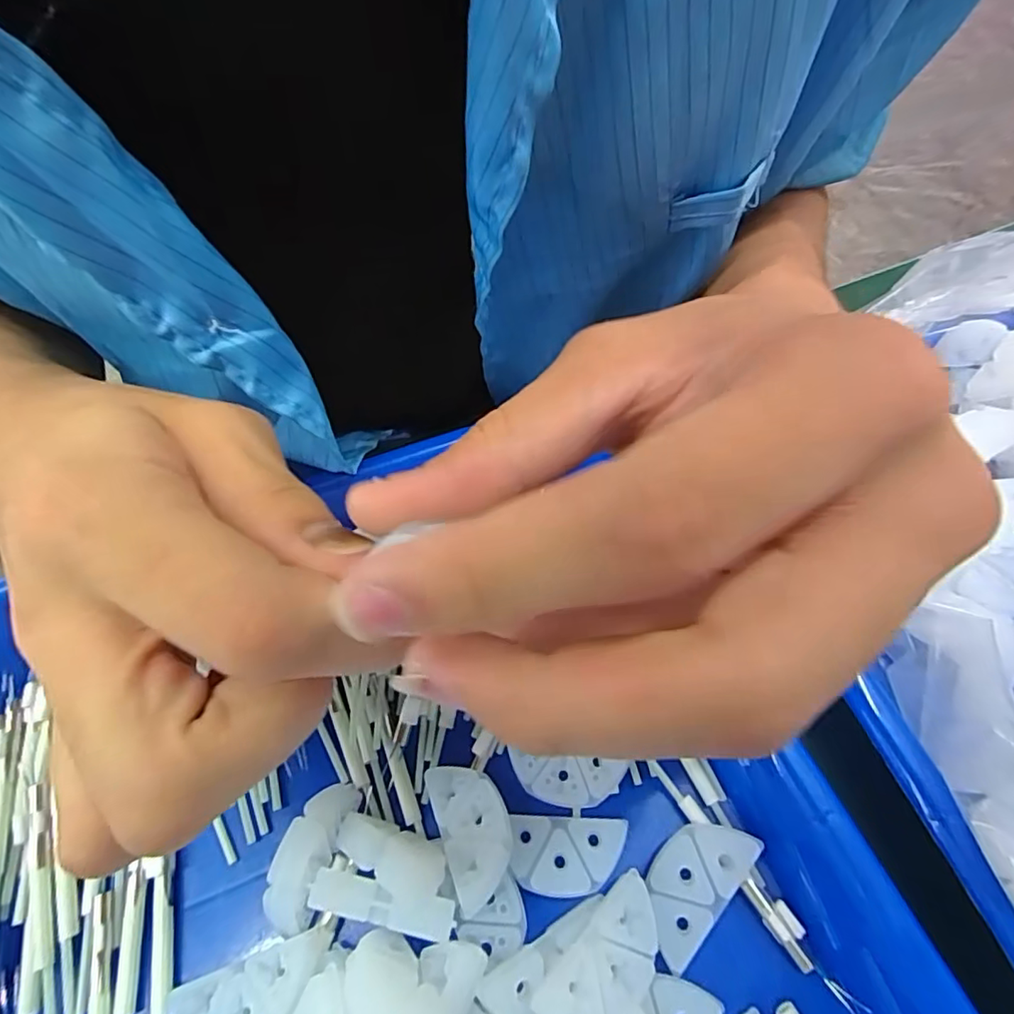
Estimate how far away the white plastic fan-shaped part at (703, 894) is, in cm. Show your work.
Edges: (755, 838), (667, 967)
Physical span ≈ 4.4 cm
Span in pixels = √((755 − 667)² + (967 − 838)²) = 156 px
Focal length ≈ 540 px
Distance from the camera = focal length × physical span ÷ span in pixels = 540 × 4.4 ÷ 156 = 15.2 cm
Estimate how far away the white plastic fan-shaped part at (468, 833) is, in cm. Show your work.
Edges: (435, 767), (477, 913)
Physical span ≈ 4.4 cm
Span in pixels = √((477 − 435)² + (913 − 767)²) = 152 px
Distance from the camera = focal length × physical span ÷ span in pixels = 540 × 4.4 ÷ 152 = 15.6 cm
